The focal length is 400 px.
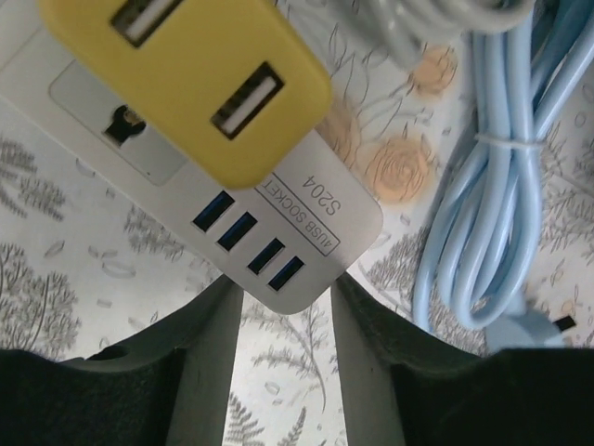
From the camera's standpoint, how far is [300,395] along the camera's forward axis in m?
0.18

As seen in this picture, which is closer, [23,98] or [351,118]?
[23,98]

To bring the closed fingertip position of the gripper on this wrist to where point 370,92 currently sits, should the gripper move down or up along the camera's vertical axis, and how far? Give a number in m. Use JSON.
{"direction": "up", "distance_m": 0.068}

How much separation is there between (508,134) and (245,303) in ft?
0.39

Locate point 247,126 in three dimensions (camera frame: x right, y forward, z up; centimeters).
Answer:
(-0.8, 6.2, 1.5)

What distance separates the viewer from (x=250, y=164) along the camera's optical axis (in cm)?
6.5

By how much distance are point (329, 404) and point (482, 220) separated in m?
0.11

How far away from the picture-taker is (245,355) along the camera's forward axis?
16.8cm

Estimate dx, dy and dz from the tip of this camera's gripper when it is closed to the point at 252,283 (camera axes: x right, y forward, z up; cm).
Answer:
(-1.0, -2.7, 0.2)

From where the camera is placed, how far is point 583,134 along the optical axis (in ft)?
0.61

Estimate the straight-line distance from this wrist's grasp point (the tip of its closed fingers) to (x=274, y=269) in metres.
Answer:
0.03

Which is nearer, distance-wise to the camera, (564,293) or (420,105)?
(420,105)

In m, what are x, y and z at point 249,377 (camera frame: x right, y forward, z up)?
(-0.021, 0.173, -0.067)

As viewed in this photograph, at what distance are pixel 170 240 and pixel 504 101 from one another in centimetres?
12.9

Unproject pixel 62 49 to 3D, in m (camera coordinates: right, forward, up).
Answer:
(-0.050, 0.085, 0.037)

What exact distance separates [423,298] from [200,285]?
9.9 centimetres

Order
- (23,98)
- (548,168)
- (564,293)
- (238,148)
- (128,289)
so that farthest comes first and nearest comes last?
(564,293) → (548,168) → (128,289) → (23,98) → (238,148)

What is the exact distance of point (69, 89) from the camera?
0.290ft

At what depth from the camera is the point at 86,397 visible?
0.04 meters

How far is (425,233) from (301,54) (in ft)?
0.43

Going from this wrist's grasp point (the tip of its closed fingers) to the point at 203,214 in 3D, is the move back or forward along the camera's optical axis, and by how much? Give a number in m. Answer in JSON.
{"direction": "back", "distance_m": 0.039}

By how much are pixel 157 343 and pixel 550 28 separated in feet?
0.56

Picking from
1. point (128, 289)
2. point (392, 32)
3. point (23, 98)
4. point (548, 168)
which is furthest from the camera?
point (548, 168)

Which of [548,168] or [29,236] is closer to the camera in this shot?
[29,236]

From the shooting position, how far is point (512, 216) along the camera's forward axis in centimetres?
16.3

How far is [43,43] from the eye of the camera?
0.08 meters

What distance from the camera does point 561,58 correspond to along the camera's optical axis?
141 mm
